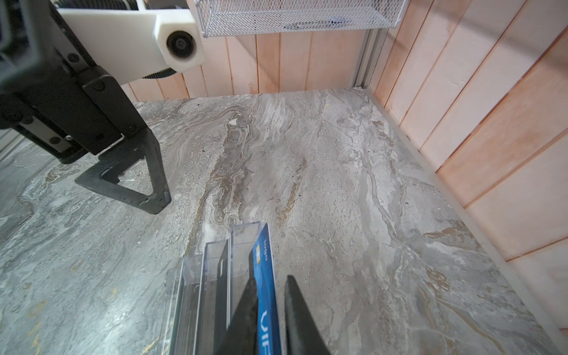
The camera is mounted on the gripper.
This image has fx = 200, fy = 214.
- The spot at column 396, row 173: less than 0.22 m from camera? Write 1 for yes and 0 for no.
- 0
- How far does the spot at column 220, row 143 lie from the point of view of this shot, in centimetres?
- approximately 36.0 cm
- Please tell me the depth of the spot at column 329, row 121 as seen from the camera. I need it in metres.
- approximately 0.394 m
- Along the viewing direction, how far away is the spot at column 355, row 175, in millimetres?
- approximately 306 mm
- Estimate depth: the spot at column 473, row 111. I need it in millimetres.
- approximately 275 mm
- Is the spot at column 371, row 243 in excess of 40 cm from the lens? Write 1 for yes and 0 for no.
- 0
